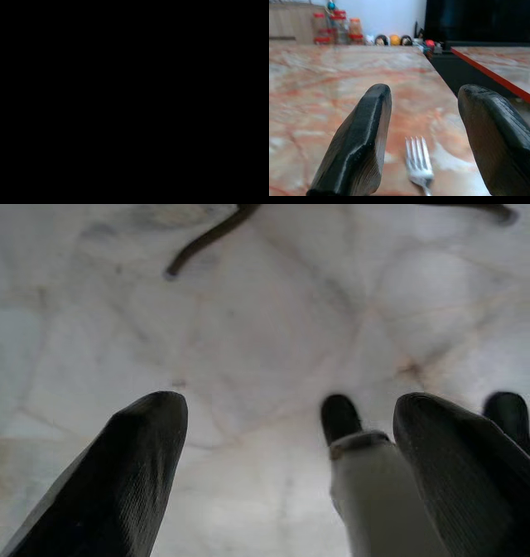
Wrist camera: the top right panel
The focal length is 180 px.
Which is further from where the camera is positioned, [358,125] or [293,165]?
[293,165]

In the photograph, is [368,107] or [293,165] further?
[293,165]

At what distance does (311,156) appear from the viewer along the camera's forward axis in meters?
0.194

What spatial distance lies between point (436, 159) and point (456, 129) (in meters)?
0.066

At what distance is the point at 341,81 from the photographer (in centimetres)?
39.4

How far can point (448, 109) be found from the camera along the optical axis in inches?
11.31

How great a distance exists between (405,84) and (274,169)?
27.2 cm

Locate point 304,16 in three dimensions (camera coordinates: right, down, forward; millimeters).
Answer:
(-620, -535, 1148)

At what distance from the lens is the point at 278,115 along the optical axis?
27.0 cm

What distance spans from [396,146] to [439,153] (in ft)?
0.157

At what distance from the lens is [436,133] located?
0.753 feet

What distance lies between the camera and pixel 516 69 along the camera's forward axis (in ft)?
1.588

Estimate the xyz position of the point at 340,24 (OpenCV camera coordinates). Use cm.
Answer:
(-45.3, -56.5, 135.6)

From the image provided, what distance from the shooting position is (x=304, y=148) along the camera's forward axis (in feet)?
0.671

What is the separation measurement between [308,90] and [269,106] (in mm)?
74

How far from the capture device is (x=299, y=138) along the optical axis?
0.726 ft

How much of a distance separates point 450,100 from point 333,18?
1.323 metres

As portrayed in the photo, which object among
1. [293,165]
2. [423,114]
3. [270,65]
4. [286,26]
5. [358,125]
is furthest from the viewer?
[286,26]

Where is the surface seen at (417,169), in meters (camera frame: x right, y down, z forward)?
(0.017, 0.071, 0.174)

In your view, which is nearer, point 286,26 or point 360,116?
point 360,116

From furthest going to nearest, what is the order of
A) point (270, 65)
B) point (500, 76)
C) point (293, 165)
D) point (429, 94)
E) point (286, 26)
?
point (286, 26), point (270, 65), point (500, 76), point (429, 94), point (293, 165)

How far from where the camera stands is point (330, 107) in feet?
0.958

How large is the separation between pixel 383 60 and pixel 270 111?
1.154ft
